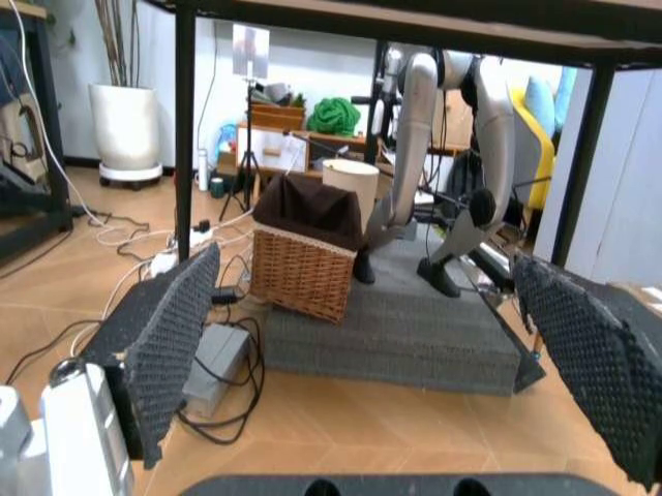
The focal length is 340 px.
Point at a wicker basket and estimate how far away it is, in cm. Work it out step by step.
Position in the image: (302, 273)
Edge pixels: (254, 258), (348, 288)
Size in pixels = √((348 − 254)² + (288 − 258)²) = 99 px
True size ≈ 28.5 cm
Depth = focal length × true size ÷ size in pixels = 340 × 28.5 ÷ 99 = 97.9 cm
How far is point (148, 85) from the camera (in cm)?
244.3
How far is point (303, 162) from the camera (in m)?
2.287
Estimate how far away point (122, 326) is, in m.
0.079
